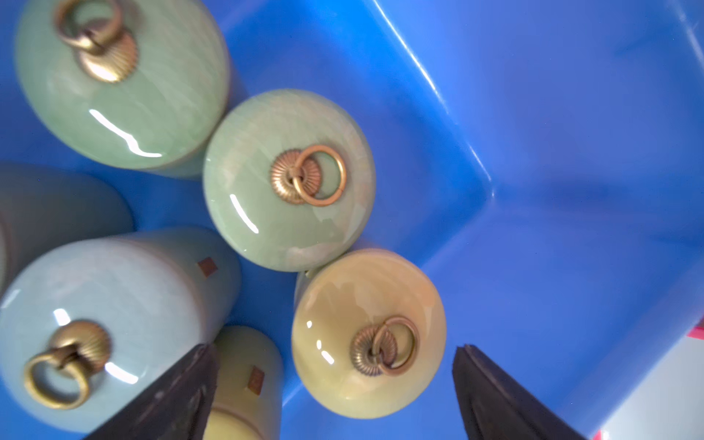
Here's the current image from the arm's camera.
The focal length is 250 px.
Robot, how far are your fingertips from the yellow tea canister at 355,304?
25 mm
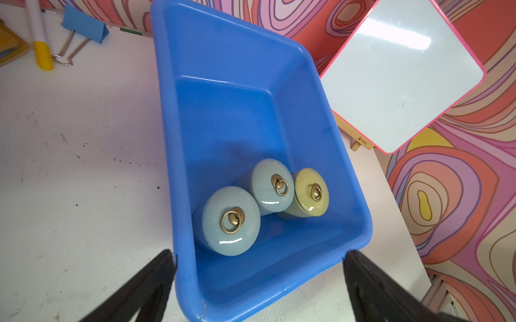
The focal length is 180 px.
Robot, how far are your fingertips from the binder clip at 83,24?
430 mm
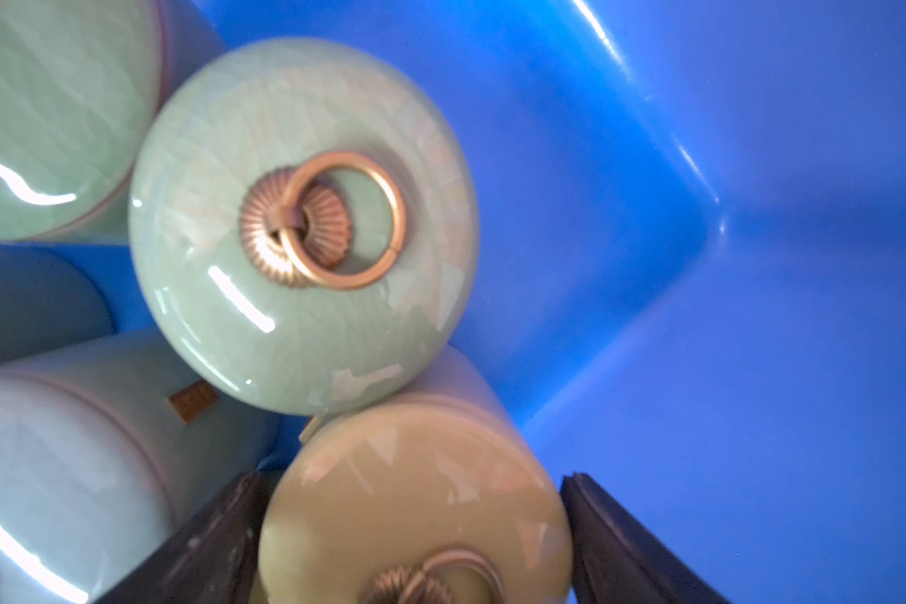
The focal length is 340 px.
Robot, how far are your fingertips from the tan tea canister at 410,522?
29 mm
